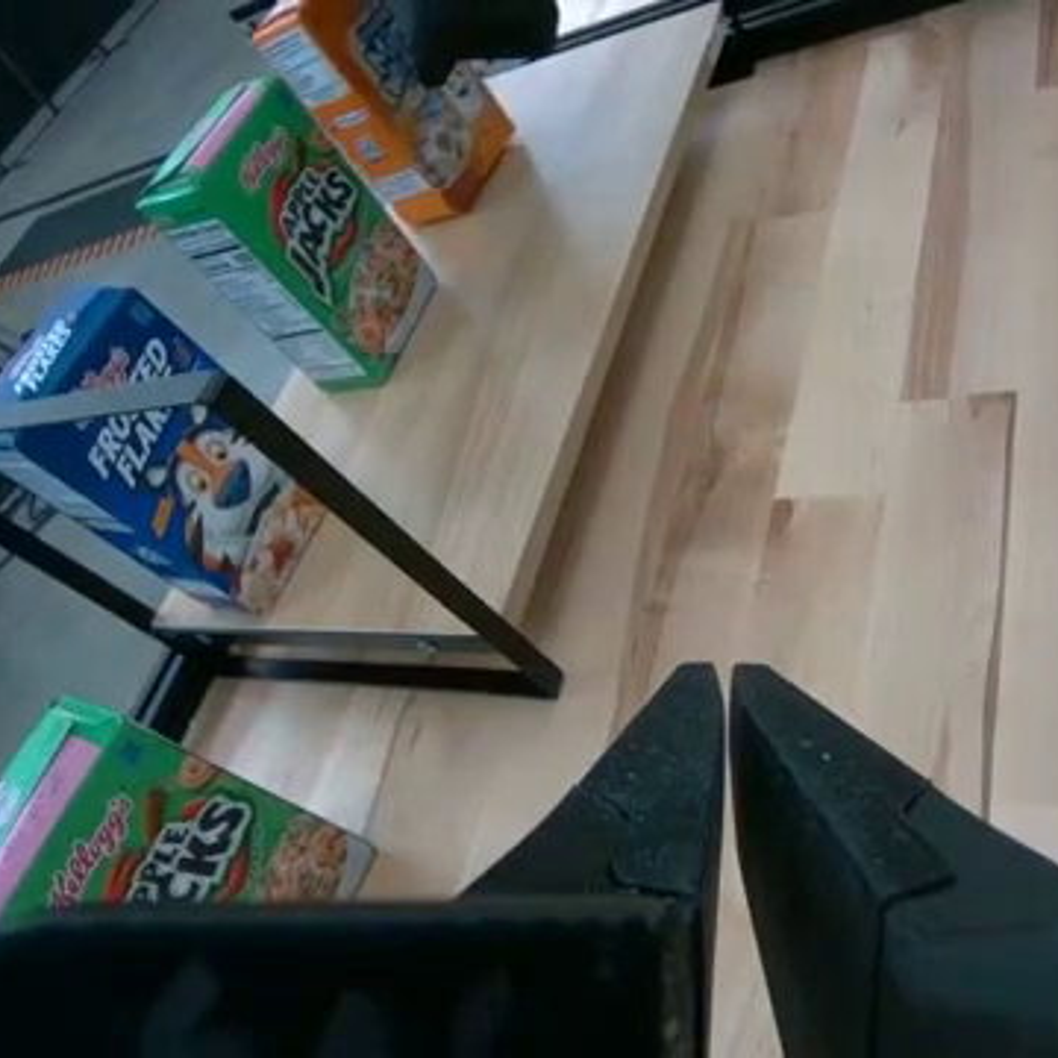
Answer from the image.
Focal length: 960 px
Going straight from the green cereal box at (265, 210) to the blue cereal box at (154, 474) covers 12.5 centimetres.
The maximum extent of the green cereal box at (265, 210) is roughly 12.5 centimetres.
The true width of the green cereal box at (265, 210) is 8.0 centimetres.
